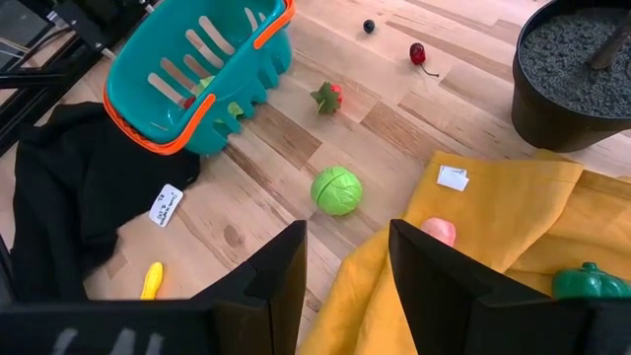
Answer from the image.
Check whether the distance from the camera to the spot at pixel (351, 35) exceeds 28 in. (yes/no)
no
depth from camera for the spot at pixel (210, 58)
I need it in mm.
468 mm
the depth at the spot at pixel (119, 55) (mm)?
383 mm
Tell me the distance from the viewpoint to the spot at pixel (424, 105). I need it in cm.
36.8 cm
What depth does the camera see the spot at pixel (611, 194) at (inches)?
10.0 in
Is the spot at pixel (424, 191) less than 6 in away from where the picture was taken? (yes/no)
no
